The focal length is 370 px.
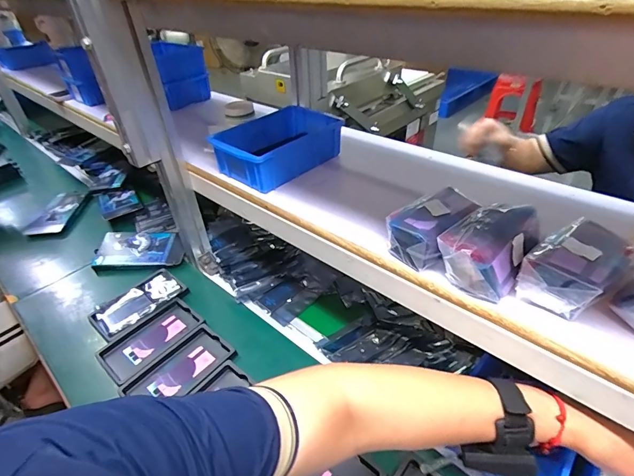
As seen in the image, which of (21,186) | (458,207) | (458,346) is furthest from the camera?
(21,186)

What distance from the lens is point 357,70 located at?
1.357m

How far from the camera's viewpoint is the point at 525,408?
1.122 feet

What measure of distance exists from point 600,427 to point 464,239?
21.3cm

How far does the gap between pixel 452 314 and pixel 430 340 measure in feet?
0.598

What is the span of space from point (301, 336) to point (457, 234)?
0.353m

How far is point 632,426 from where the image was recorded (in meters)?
0.314

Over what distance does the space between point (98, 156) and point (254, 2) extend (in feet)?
3.165

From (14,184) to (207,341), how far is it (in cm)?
87.9

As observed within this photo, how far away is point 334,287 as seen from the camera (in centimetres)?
69.7

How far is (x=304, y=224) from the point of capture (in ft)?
1.636

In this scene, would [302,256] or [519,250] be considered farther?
[302,256]

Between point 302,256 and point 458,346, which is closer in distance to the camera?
point 458,346

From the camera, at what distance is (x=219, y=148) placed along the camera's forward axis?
0.549m

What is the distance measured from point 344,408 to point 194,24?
0.482 meters

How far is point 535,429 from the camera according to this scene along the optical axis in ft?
1.132

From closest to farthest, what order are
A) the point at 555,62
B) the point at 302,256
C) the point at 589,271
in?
the point at 555,62
the point at 589,271
the point at 302,256

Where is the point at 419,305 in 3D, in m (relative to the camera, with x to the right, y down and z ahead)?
(0.114, 0.076, 0.412)

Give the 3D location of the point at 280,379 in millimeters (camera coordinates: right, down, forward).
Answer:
(-33, 129, 337)

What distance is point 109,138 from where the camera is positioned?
2.836 ft

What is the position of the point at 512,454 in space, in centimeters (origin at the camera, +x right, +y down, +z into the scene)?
(19.5, 21.6, 36.7)

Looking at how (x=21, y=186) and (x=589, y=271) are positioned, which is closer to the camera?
(x=589, y=271)

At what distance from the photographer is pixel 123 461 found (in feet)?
0.658
